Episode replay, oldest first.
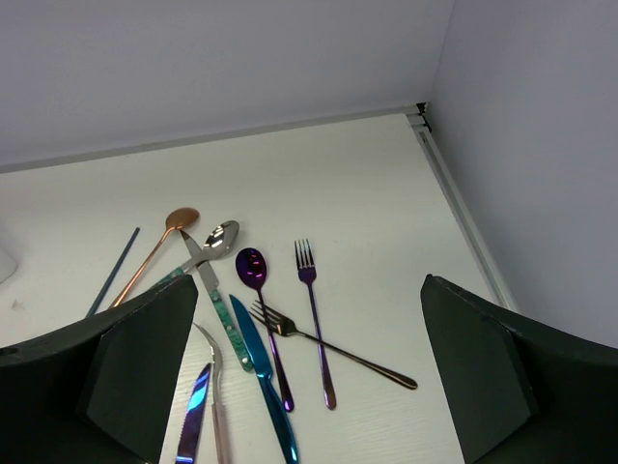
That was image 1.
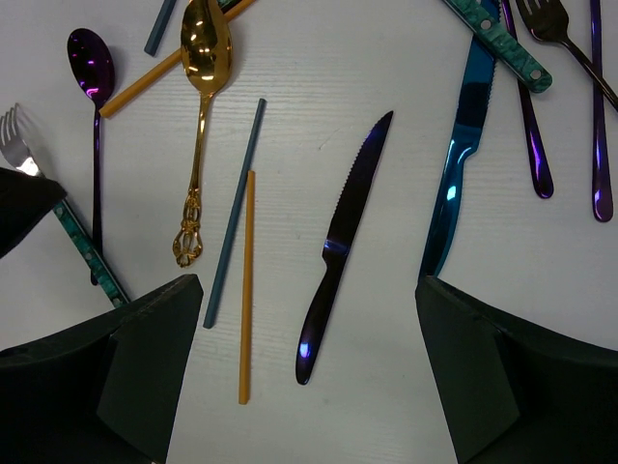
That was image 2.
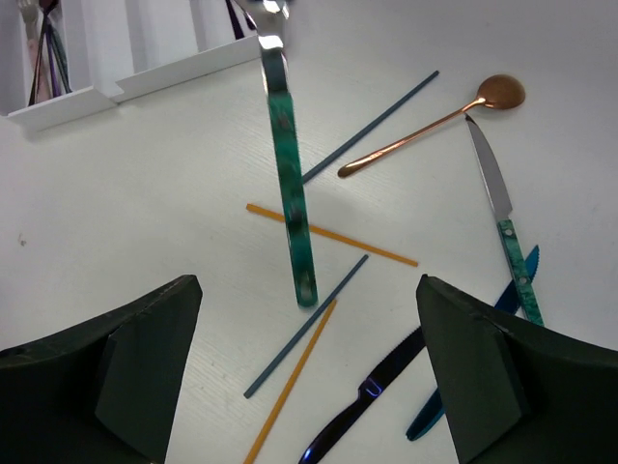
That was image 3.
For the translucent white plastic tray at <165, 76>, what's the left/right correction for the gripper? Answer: 165 millimetres to the left
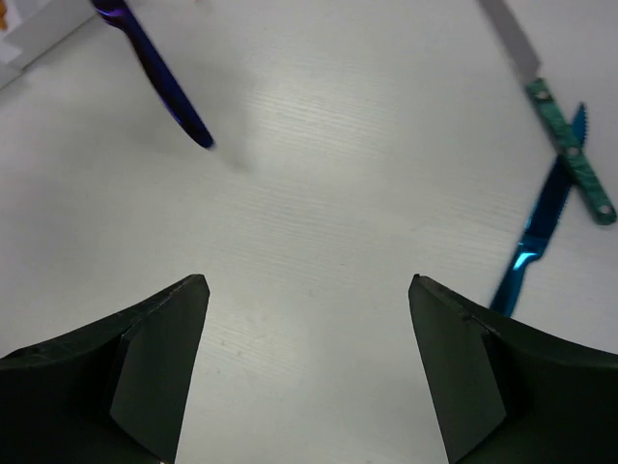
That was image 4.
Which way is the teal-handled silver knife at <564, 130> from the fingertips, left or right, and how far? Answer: 182 millimetres to the right
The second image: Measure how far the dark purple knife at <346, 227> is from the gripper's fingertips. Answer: about 138 millimetres
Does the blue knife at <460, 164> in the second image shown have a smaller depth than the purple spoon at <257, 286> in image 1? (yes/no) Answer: yes
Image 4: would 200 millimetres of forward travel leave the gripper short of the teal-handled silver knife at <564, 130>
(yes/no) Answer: no
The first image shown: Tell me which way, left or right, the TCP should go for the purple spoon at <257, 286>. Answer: left
